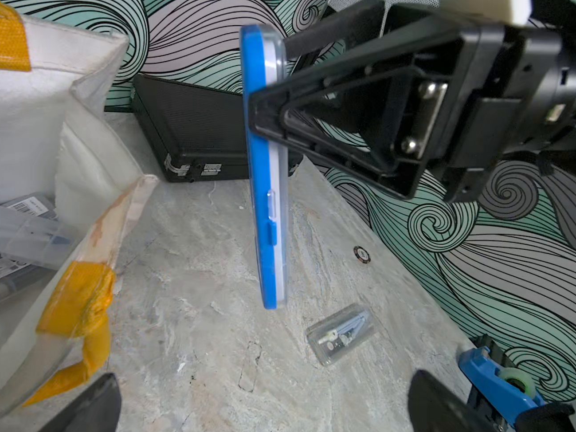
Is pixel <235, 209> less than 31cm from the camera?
No.
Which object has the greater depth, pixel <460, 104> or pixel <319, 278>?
The more distant is pixel <319, 278>.
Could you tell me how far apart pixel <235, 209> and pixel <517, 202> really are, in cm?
Around 54.5cm, point to point.
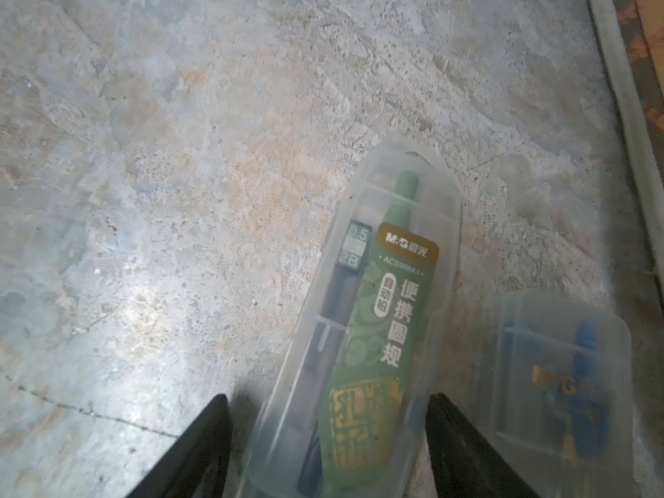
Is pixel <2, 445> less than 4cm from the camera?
No.
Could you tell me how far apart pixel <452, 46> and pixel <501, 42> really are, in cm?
Around 2.8cm, point to point.
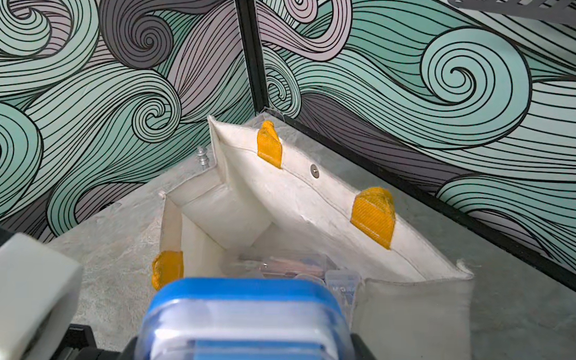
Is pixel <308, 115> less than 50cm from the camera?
No.
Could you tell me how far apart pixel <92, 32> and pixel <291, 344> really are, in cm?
Around 63.2cm, point to point.
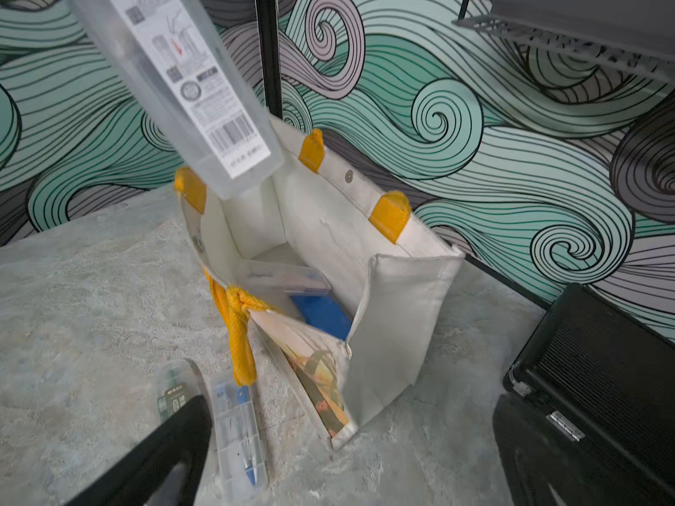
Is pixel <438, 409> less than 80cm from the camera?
Yes.
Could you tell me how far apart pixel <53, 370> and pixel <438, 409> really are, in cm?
Around 48.0cm, point to point.
